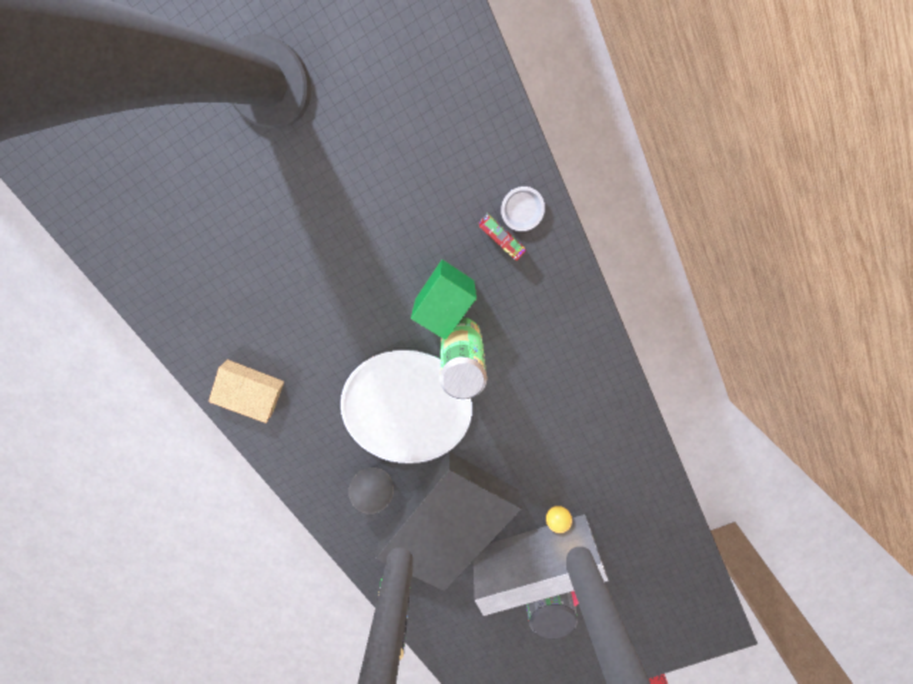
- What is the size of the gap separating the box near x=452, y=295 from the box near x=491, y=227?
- Roughly 0.058 meters.
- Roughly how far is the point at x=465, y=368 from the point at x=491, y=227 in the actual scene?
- Roughly 0.171 meters.
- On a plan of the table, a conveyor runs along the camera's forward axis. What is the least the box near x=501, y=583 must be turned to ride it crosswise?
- Roughly 22°.
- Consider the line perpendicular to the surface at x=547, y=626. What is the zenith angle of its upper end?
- Roughly 0°.
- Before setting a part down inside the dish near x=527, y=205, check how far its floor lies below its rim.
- Roughly 0.012 meters.
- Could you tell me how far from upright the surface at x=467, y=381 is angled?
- Roughly 90°.
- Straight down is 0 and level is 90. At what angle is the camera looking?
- Roughly 23°.
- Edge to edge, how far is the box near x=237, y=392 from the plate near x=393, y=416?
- Roughly 0.085 meters.
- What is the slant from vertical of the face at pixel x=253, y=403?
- Roughly 90°.
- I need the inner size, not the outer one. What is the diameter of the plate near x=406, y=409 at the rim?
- Roughly 0.180 meters.
